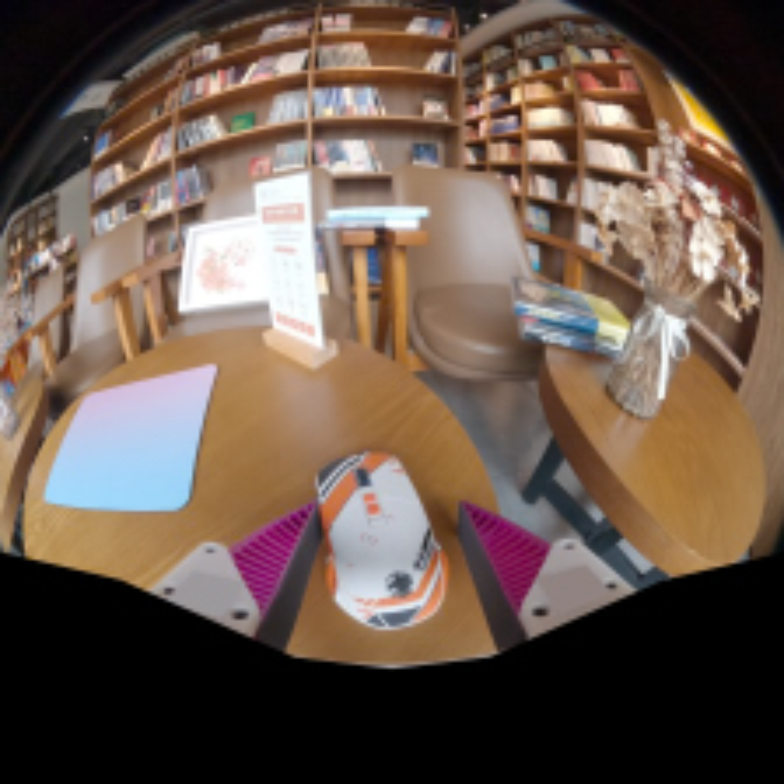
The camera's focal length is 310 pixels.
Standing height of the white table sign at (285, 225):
200 mm
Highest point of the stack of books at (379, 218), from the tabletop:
138 mm
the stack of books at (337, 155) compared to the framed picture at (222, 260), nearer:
The framed picture
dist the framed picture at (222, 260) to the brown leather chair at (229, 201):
223 mm
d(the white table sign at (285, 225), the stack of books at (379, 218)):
352 mm
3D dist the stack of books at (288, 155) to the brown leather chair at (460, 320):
1453 mm
